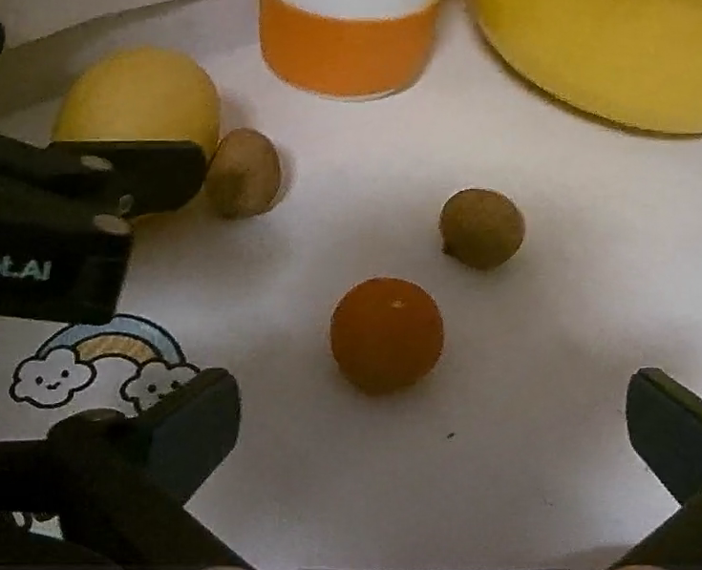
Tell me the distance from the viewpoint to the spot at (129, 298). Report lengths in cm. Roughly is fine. 22 cm
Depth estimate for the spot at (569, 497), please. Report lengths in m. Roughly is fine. 0.19 m
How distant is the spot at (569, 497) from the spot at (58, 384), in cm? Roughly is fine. 15 cm
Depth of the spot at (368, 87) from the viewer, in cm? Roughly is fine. 30 cm
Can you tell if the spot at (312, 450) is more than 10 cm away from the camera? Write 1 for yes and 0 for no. 1
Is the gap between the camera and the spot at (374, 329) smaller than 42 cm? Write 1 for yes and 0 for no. 1
